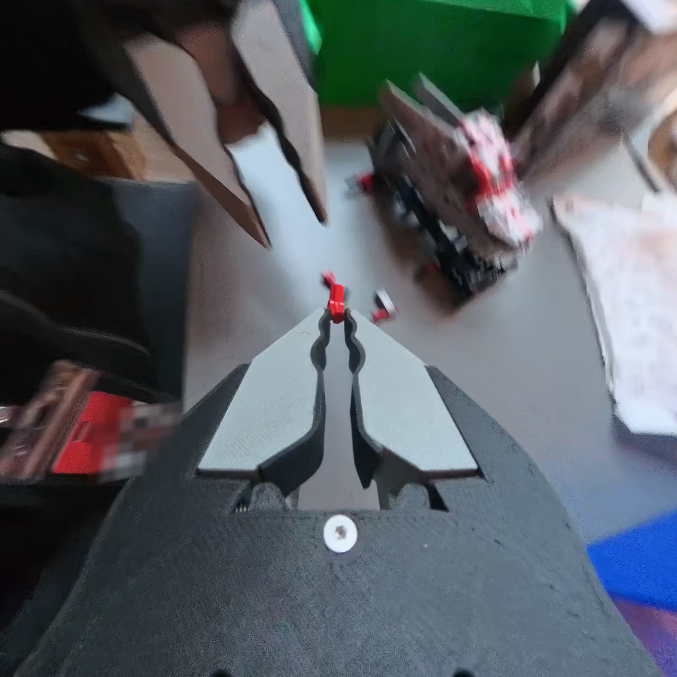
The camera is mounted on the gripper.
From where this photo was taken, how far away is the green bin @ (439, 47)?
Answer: approx. 29.0 cm
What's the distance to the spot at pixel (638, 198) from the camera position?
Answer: approx. 38.1 cm
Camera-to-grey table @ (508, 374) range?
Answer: approx. 24.4 cm
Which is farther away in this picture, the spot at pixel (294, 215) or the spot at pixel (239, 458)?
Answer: the spot at pixel (294, 215)
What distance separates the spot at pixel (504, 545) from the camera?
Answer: approx. 4.9 cm
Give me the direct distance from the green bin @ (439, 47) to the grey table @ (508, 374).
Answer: approx. 33.3 cm
